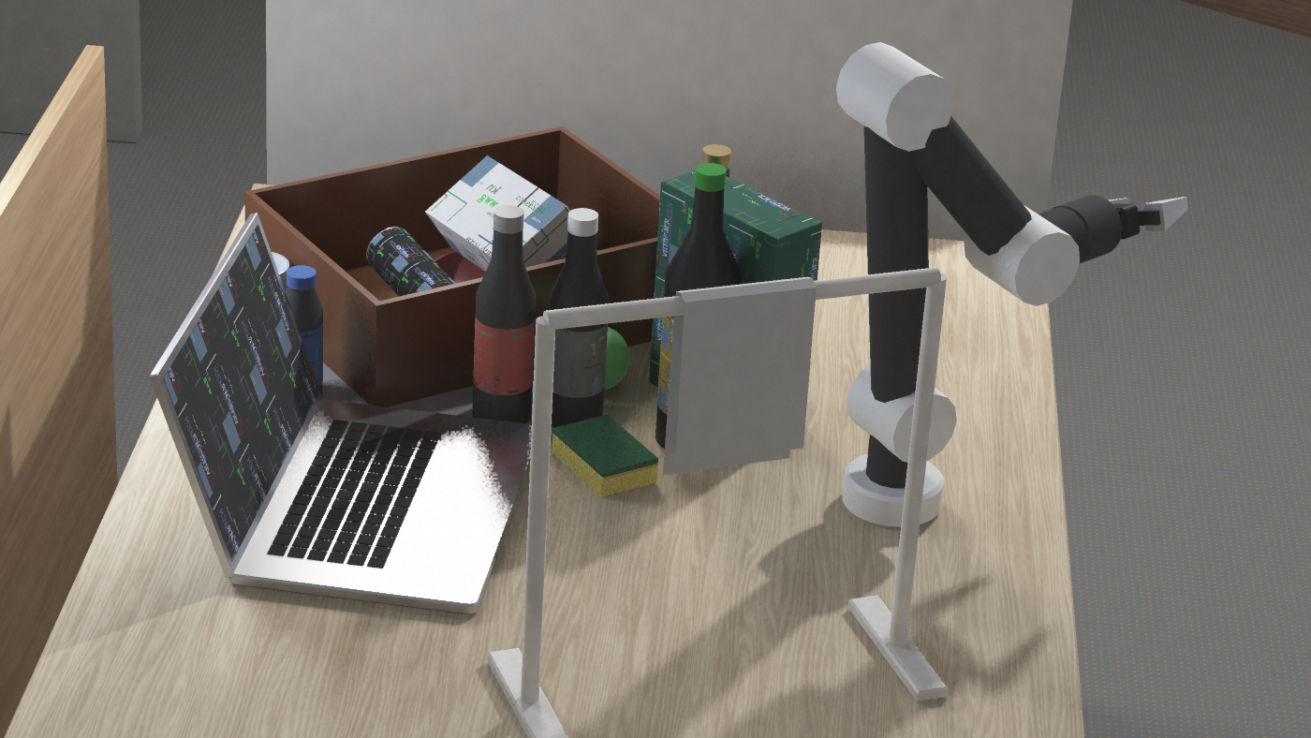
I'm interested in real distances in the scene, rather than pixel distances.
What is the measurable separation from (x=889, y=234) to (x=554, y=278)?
18.72 inches

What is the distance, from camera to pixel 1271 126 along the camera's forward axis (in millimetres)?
5762

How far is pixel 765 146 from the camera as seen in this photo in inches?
147.08

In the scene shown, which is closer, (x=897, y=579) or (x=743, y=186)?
(x=897, y=579)

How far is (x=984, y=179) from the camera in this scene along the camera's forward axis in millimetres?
2862

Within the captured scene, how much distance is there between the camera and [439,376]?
3.21 metres

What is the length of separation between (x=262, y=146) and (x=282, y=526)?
8.427ft

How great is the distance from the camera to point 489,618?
2.86m

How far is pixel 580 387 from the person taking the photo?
314.7 cm

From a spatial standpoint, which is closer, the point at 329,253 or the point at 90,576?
the point at 90,576

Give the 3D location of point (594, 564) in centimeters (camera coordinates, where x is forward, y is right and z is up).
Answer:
(295.0, -5.8, -18.5)

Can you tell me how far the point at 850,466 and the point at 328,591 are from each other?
0.55 meters

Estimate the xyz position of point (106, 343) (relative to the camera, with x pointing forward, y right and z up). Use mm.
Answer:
(3743, -660, 31)

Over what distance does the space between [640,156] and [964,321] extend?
1.703 feet

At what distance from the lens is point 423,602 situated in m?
2.86

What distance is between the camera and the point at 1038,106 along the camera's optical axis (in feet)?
12.09

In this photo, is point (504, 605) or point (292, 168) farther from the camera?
point (292, 168)

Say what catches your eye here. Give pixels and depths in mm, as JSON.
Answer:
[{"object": "bottle", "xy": [583, 342], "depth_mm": 3124}, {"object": "box", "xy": [475, 215], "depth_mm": 3336}]
